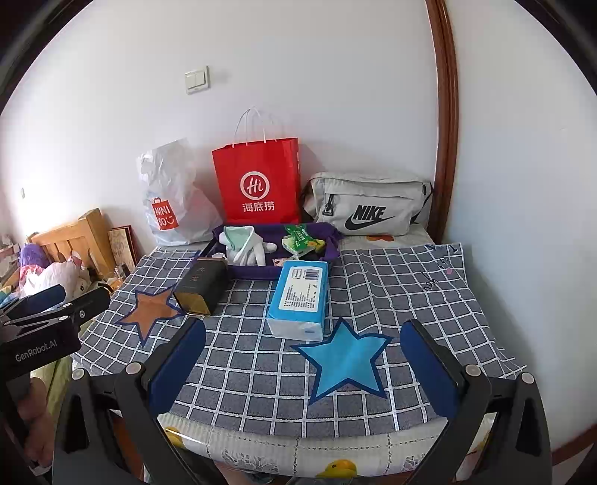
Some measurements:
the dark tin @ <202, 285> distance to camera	42cm
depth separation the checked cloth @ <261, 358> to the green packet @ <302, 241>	19cm
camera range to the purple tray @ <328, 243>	58cm
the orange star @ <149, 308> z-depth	44cm
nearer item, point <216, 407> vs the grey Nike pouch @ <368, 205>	point <216, 407>
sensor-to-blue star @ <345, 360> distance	34cm
